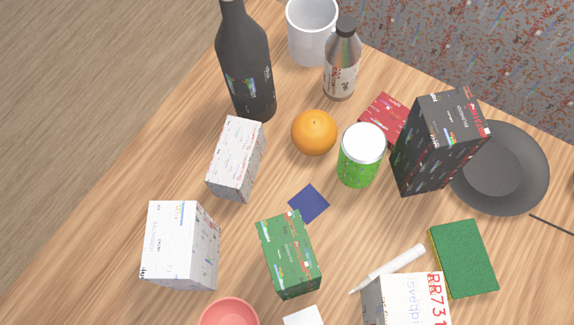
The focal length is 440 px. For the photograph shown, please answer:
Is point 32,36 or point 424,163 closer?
point 424,163

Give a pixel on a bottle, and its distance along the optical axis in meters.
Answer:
[342, 60], 0.664 meters

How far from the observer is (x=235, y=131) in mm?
679

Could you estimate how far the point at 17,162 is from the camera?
1.681m

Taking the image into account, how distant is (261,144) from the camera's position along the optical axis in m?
0.721

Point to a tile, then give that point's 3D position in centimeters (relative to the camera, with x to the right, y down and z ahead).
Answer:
(308, 203), at (3.6, 6.7, 71.2)

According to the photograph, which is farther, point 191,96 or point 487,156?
point 191,96

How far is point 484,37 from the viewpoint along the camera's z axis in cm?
103.5

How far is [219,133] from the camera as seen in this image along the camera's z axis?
770mm

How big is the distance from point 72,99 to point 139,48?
1.133ft

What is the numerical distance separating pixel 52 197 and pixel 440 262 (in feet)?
4.827

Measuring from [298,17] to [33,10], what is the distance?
1688mm

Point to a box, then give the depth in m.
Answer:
(437, 140), 0.520 m

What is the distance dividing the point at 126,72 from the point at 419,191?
4.851 ft

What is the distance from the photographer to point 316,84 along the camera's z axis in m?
0.796

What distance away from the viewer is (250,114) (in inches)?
28.98

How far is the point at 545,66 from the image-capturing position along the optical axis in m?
1.004

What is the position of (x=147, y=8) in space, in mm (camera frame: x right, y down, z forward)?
(-615, -680, 1925)

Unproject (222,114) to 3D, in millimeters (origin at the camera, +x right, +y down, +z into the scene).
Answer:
(-116, -86, 783)

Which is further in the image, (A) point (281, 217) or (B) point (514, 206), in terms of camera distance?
(B) point (514, 206)
